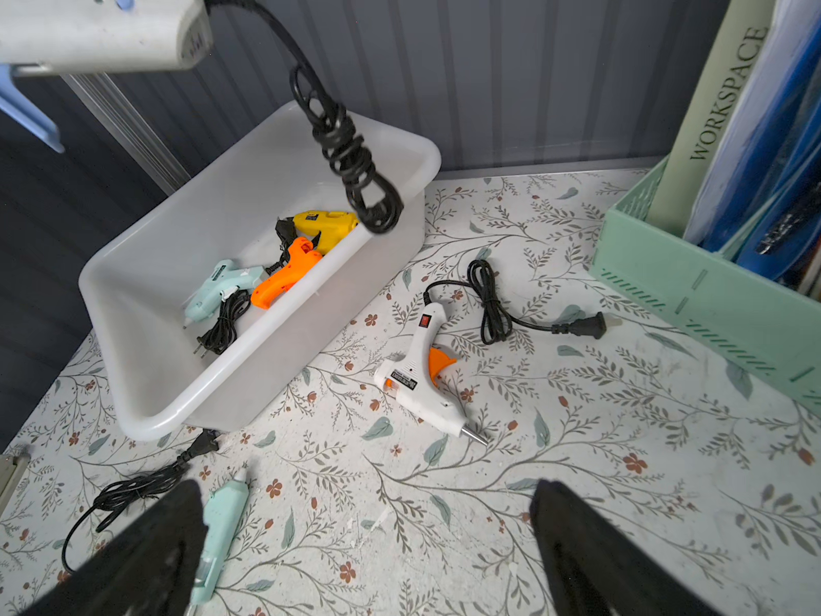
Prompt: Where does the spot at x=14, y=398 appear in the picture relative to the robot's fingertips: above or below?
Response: Above

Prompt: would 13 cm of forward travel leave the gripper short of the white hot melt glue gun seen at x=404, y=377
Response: Yes

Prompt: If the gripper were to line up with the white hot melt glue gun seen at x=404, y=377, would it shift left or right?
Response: right

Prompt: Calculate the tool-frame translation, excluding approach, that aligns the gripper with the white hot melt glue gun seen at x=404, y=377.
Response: Right 2.9 cm, down 13.6 cm

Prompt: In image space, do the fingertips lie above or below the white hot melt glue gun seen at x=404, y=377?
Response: Below

